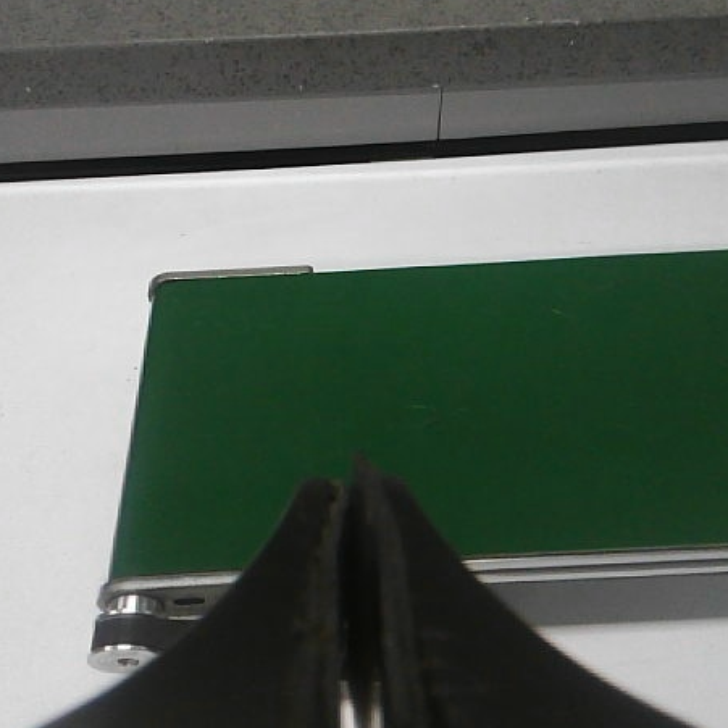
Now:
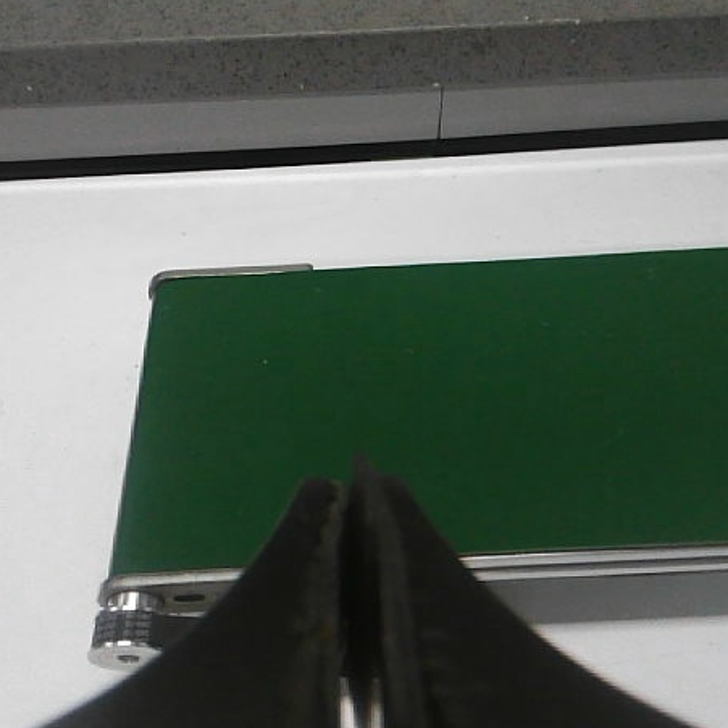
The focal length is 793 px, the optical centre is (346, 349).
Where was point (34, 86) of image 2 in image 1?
[33, 87]
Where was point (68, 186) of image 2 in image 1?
[67, 187]
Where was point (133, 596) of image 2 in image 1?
[132, 599]
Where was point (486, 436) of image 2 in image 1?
[486, 438]
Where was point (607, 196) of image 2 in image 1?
[607, 197]
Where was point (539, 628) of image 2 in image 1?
[541, 629]
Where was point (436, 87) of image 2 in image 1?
[436, 89]
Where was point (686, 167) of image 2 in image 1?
[686, 167]
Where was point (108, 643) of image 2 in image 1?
[108, 646]
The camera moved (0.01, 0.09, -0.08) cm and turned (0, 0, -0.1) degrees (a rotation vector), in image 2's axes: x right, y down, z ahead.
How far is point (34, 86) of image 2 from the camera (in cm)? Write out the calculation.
In image 1: (33, 87)
Lens distortion: small
Without the rotation = (33, 87) rotated by (0, 0, 0.1) degrees = (33, 86)
Disparity in x = 33 − 34 = -1 px, too small to triangulate
Depth ≈ 48.5 cm
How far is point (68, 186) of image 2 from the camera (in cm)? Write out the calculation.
In image 1: (67, 187)
Lens distortion: small
Without the rotation = (67, 187) rotated by (0, 0, 0.1) degrees = (67, 187)
Disparity in x = 67 − 68 = -1 px, too small to triangulate
Depth ≈ 53.3 cm
